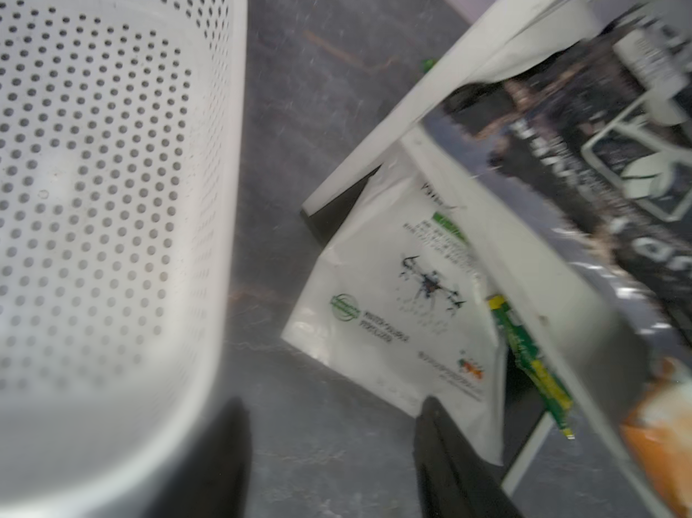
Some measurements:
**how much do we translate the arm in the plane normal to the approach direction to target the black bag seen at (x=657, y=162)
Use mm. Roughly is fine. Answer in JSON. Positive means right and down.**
{"right_mm": 168, "down_mm": -22}

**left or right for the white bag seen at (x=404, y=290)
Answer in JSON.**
{"answer": "right"}

